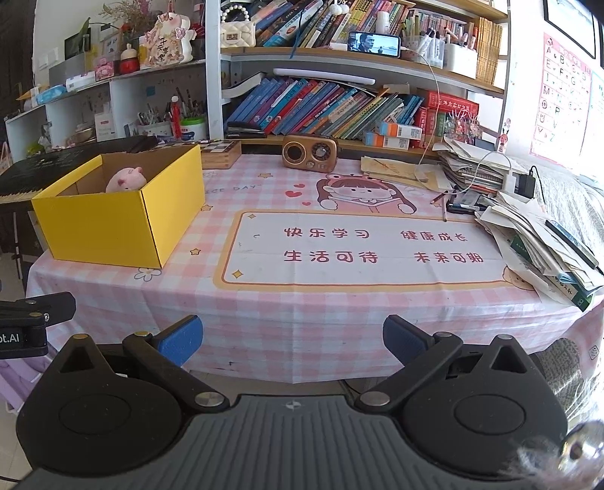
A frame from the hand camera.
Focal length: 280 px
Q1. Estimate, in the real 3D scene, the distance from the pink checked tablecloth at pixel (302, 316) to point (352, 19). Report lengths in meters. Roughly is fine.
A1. 0.86

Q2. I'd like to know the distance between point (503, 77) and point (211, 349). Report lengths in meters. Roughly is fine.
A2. 1.16

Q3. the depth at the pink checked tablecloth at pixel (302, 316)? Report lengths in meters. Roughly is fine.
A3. 0.33

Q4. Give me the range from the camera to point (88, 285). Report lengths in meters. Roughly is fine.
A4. 0.34

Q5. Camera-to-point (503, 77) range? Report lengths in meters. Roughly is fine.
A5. 0.62

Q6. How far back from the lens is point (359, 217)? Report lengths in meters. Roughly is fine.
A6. 0.50

